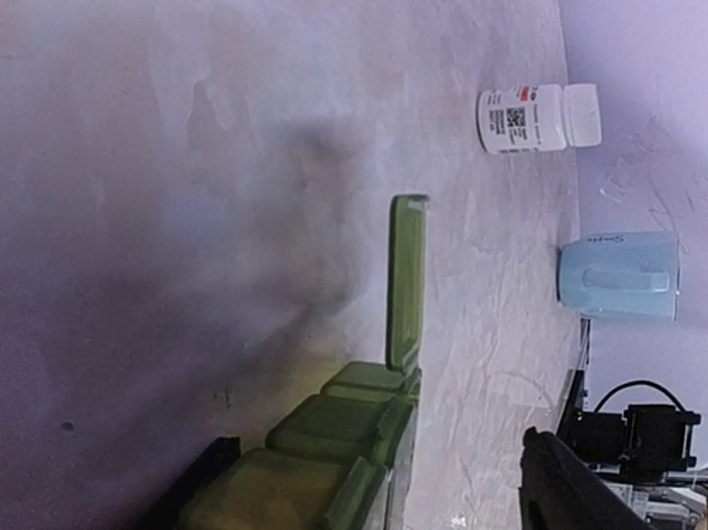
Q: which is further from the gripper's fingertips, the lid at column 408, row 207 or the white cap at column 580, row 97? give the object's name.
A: white cap
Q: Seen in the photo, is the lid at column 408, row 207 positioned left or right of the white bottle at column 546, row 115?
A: left
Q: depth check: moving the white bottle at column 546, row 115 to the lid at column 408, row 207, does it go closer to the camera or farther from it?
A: closer
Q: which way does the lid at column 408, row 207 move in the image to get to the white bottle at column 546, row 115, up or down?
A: up
